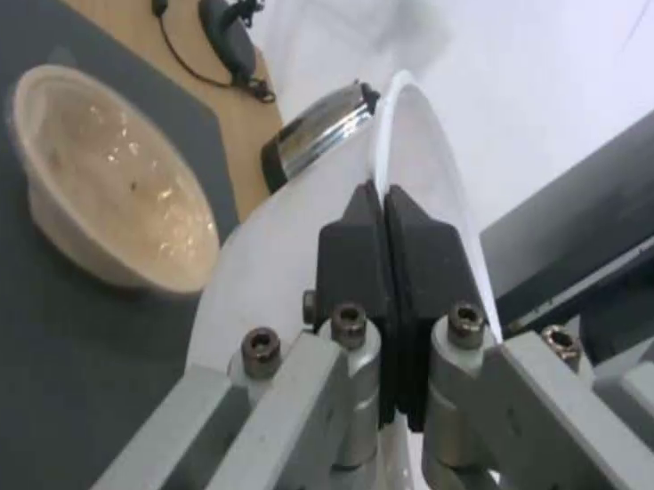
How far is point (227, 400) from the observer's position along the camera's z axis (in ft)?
0.258

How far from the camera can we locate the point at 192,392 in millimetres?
78

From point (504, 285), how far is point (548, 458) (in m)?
1.003

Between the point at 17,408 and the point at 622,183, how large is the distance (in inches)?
38.19

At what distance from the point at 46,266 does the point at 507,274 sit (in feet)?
2.795

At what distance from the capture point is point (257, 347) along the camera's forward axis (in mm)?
93

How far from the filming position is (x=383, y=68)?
2.968ft

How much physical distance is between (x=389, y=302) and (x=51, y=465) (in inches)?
13.27

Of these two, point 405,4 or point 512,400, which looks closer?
point 512,400

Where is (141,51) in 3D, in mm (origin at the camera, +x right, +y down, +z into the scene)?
(-266, -209, 619)

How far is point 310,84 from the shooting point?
100.2cm

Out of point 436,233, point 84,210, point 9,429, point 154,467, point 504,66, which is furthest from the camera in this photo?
point 504,66

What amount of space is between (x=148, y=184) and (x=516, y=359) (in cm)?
45.2

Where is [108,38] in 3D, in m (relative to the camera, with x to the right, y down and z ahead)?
(-0.286, -0.203, 0.565)

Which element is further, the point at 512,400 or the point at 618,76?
the point at 618,76

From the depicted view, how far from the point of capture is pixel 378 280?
10.2cm

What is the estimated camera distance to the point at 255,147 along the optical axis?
0.826 metres

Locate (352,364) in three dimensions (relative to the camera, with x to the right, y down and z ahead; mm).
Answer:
(5, 18, 87)

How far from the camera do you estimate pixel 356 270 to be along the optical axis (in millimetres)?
105

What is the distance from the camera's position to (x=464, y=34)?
0.817 metres

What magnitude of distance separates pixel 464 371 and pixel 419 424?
2.3 cm

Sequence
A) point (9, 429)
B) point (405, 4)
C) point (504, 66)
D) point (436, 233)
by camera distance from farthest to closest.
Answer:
point (405, 4) → point (504, 66) → point (9, 429) → point (436, 233)

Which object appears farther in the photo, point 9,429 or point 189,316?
point 189,316
